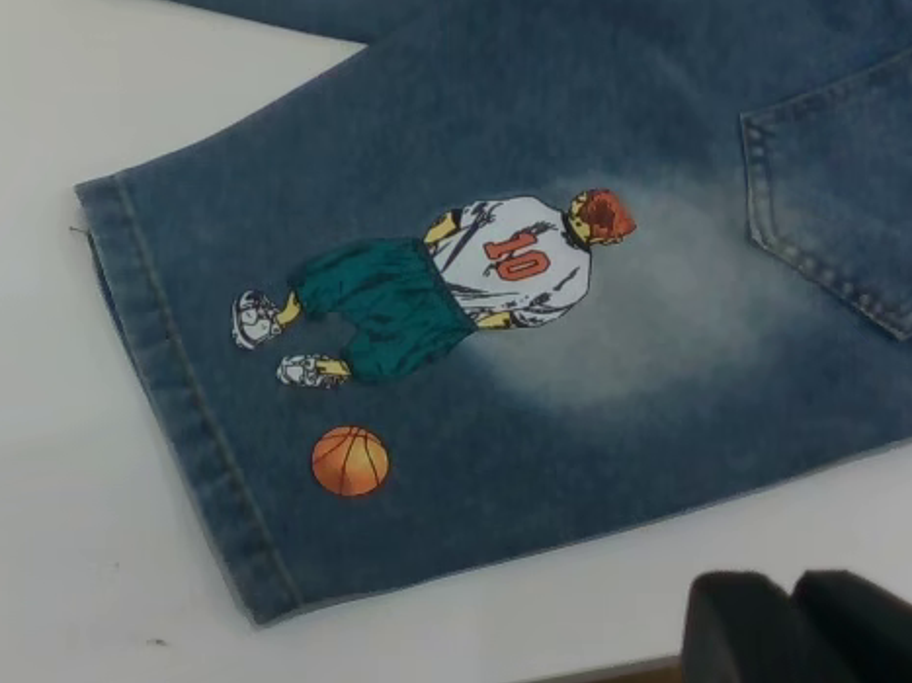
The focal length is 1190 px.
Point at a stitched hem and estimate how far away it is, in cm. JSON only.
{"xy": [139, 307], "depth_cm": 42.4}
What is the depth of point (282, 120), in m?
0.46
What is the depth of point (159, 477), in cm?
40.6
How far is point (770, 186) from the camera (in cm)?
44.6
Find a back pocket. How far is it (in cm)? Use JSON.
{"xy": [838, 159], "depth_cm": 45.3}
